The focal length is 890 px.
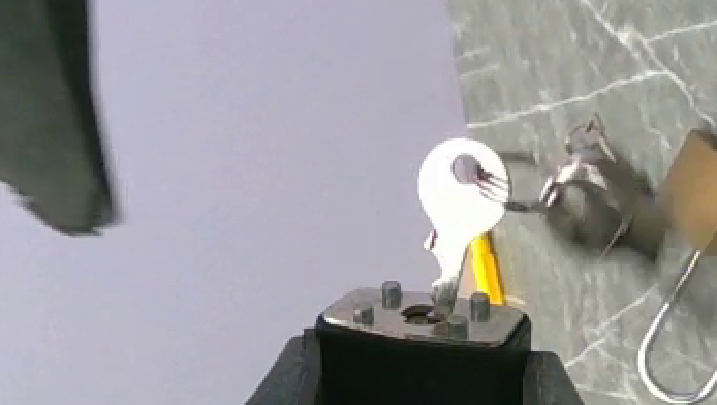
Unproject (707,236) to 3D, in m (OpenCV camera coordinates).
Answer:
(0.172, 0.017, 0.422)

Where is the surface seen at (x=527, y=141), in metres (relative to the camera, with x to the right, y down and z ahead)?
(0.130, -0.046, 0.675)

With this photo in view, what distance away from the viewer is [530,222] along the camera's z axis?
684mm

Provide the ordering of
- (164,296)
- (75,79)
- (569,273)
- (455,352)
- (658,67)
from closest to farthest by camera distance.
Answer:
(455,352) → (75,79) → (658,67) → (569,273) → (164,296)

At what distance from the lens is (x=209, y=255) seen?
0.719 metres

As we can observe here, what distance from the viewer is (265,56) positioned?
77.4cm

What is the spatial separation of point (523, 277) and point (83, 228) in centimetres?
54.2

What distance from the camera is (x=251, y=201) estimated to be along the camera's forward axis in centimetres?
73.9

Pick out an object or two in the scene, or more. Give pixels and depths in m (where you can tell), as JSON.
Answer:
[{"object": "silver key", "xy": [453, 203]}, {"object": "small black padlock", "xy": [426, 346], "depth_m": 0.132}, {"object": "brass padlock", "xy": [713, 184], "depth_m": 0.425}]

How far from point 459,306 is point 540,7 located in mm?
535

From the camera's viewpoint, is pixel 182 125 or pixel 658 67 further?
pixel 182 125

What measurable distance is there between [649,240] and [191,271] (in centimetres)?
36.2

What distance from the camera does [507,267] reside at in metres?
0.731

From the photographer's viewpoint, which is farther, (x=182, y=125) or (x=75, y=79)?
(x=182, y=125)

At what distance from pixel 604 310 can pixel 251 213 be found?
302mm

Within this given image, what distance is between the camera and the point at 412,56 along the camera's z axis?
0.806 metres

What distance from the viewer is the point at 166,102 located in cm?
74.5

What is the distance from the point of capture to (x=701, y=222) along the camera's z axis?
426 mm
